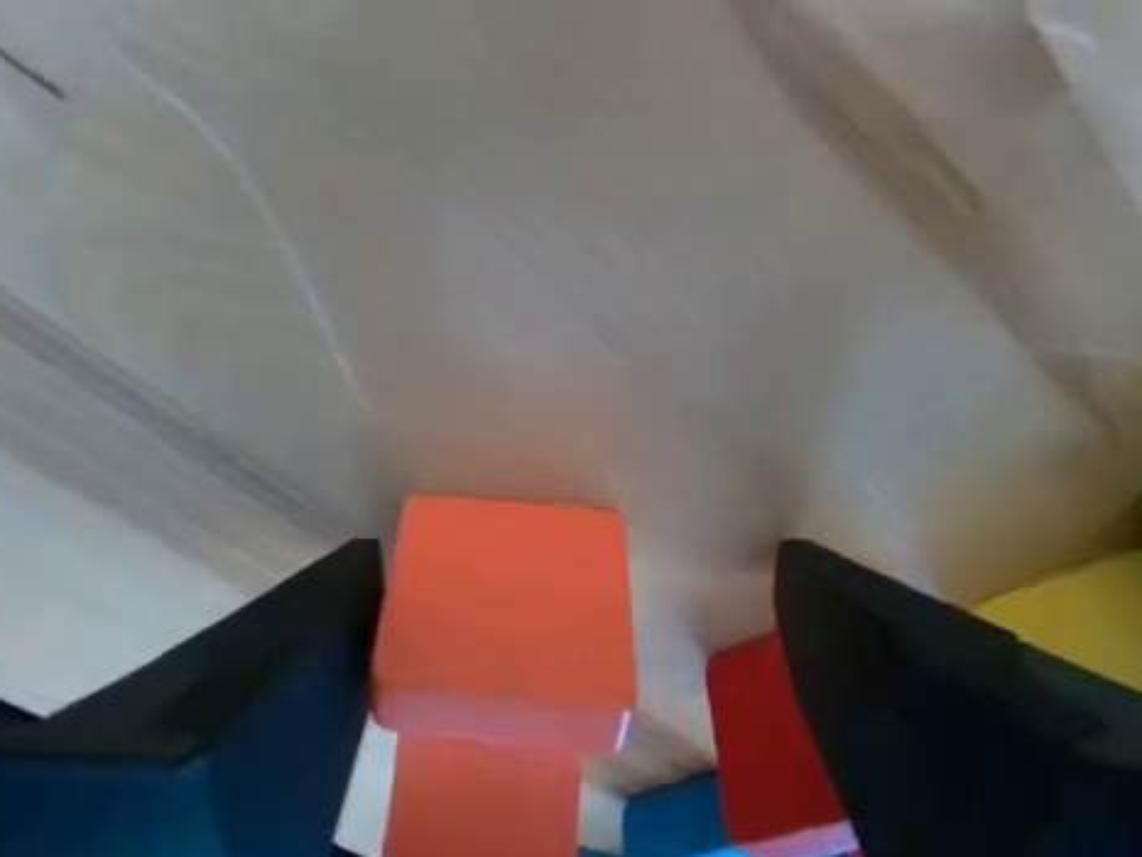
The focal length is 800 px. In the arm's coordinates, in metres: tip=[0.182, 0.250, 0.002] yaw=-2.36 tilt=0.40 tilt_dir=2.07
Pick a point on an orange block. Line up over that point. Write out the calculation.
Orange block: at (503, 610)
Where the gripper would land: (589, 570)
Error right in the image ~ -0.010 m
Error up in the image ~ 0.010 m (measured in the arm's xy plane; from this camera angle, the point appears below the landing spot)
Image right, in the arm's axes = (cos(yaw), sin(yaw)) = (cos(-2.36), sin(-2.36)) = (-0.710, -0.704)
Image up, in the arm's axes = (-sin(yaw), cos(yaw)) = (0.704, -0.710)
Move = error right * image right + error up * image up = -0.010 * (-0.710, -0.704) + 0.010 * (0.704, -0.710) = (0.014, 0.000) m
Goal = tip + move = (0.182, 0.250) + (0.014, 0.000) = (0.196, 0.250) m
Length of the move = sqrt(0.014**2 + 0.000**2) = 0.014 m
Lined up to begin with (within 0.02 m)? 0.014 < 0.02, so yes
